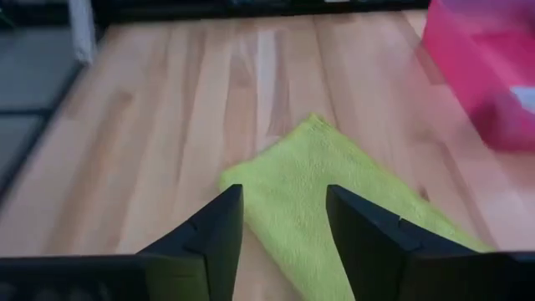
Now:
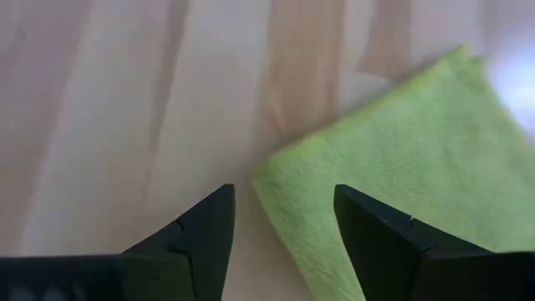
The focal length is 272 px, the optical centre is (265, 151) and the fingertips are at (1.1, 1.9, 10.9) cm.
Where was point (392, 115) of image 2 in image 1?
[283, 149]
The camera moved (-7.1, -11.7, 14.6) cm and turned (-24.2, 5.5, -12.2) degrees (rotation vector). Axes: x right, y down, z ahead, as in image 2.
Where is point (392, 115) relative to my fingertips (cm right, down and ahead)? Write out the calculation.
Same point in image 1: (283, 149)
Lens distortion: small
Without the rotation = (283, 149) rotated by (24.2, -5.5, 12.2) degrees = (270, 29)
Parallax in x = 270 − 392 = -122 px
Pixels from centre = 270 − 265 = 5 px
Depth = (focal length × move right − pixels from centre × move ahead) ÷ parallax = (272 × (-7.1) − 5 × 14.6) ÷ (-122) = (-1931.2 − 73) ÷ (-122) = -2004.2 ÷ (-122) = 16.4 cm
Right of the camera = (x − centre x) × depth ÷ focal length = (392 − 265) × 16.4 ÷ 272 = 7.7 cm
Down from the camera = (y − centre y) × depth ÷ focal length = (115 − 151) × 16.4 ÷ 272 = -2.2 cm
From the fingertips = (right, down, depth) − fingertips = (7.7, -2.2, 16.4) − (1.1, 1.9, 10.9) = (6.6, -4.1, 5.5) cm
Between the fingers? no
